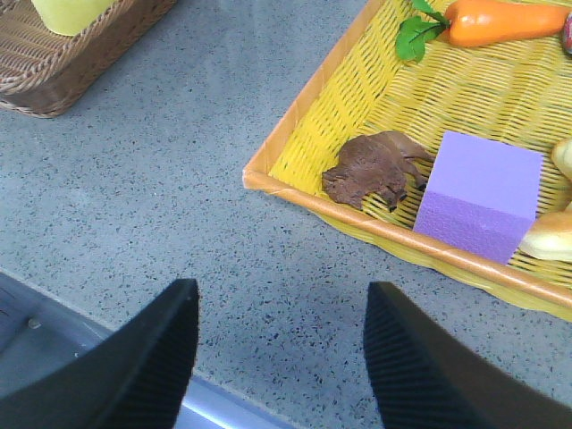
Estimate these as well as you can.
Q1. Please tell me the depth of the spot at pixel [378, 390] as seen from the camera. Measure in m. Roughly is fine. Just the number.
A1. 0.10

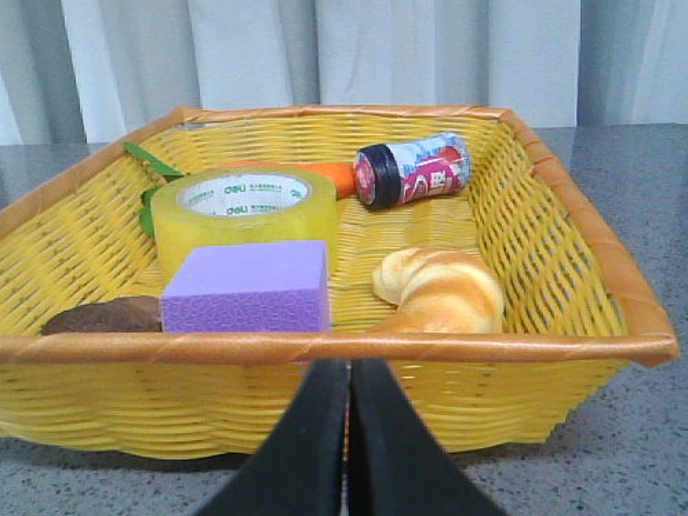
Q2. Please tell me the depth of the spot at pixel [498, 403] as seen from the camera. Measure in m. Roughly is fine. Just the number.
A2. 0.24

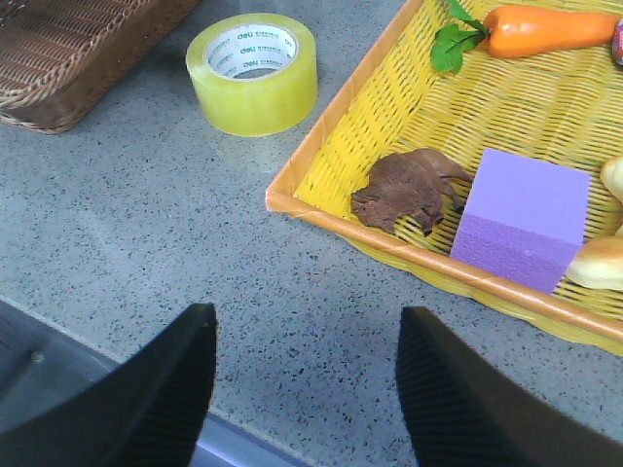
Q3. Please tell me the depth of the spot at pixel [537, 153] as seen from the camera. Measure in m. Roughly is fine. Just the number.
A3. 0.37

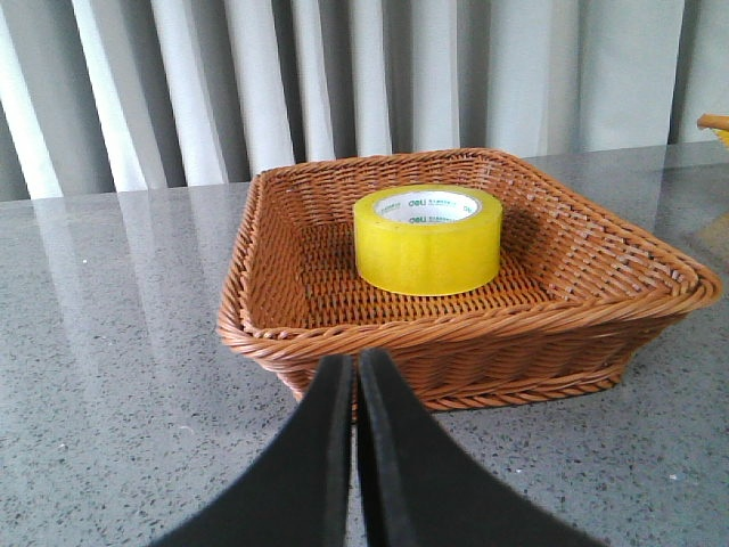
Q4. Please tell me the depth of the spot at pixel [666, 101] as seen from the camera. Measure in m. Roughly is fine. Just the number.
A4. 0.75

